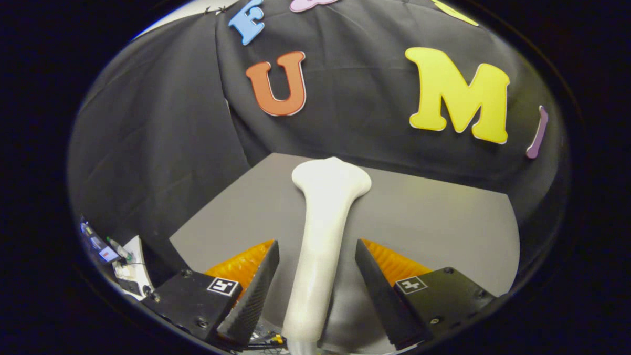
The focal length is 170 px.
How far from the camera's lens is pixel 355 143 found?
1.837 ft

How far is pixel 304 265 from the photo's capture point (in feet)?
0.42

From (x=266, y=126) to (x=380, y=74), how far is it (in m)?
0.49

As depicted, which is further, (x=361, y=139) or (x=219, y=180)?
(x=219, y=180)

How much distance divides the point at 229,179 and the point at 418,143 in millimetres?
856

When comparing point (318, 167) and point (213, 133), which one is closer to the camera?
point (318, 167)

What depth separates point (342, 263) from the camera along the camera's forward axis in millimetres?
157

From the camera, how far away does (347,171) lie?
245 mm

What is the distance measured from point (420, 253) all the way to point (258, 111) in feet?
2.37

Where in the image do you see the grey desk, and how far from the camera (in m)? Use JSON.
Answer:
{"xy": [441, 221], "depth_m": 0.175}

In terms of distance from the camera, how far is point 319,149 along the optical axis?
638 millimetres

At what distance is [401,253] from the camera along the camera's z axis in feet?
0.50

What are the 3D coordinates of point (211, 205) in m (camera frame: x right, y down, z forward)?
(-0.190, 0.058, 0.264)

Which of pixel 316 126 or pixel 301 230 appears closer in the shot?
pixel 301 230

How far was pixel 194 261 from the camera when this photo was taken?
0.515ft

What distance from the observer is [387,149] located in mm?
521

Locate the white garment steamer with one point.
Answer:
(323, 231)

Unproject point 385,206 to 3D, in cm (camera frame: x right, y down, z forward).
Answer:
(9.8, 4.8, 22.2)

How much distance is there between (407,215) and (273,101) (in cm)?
60.2
